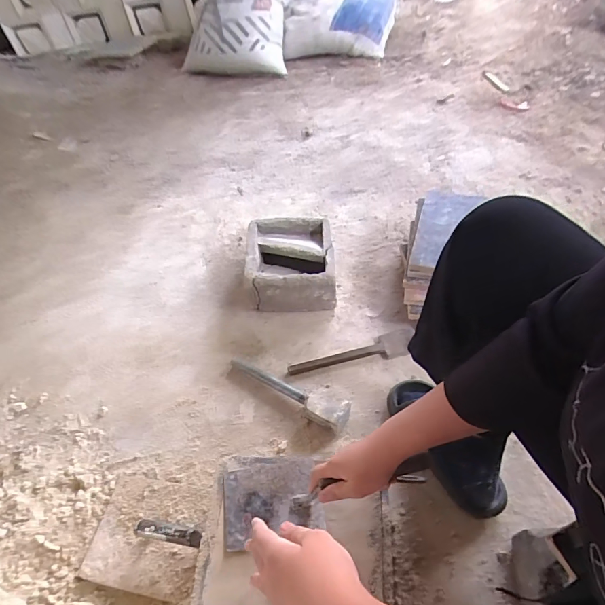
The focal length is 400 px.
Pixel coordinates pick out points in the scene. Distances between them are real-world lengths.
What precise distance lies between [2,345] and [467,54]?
210.3 cm

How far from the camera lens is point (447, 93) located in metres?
1.667

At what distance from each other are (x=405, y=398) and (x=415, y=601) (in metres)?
0.319

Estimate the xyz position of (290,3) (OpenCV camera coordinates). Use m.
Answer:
(-0.053, -1.233, 1.867)

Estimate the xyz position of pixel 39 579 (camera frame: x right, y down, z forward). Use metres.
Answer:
(-0.410, 0.433, 0.571)

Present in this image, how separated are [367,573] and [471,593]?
20.2 centimetres

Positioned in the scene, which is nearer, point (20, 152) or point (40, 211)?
point (40, 211)

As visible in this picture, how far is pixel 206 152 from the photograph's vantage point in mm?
1350

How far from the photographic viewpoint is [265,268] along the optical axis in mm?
963

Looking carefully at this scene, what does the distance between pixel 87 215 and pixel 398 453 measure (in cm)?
109.3

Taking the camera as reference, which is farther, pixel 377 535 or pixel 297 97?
pixel 297 97

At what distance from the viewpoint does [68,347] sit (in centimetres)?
85.1

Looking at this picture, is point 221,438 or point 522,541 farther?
point 221,438

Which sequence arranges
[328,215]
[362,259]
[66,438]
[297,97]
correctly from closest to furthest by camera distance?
[66,438] < [362,259] < [328,215] < [297,97]

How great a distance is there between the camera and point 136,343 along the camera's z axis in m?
0.855

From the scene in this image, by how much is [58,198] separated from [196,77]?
795 millimetres

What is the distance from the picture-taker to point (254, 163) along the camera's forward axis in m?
1.295

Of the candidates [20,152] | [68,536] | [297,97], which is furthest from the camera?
[297,97]

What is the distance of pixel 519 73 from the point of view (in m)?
1.744

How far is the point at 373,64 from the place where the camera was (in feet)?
6.189

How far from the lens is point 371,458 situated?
438 millimetres

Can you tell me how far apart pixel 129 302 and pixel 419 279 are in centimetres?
64.3

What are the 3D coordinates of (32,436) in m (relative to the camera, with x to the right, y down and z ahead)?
(-0.522, 0.262, 0.744)
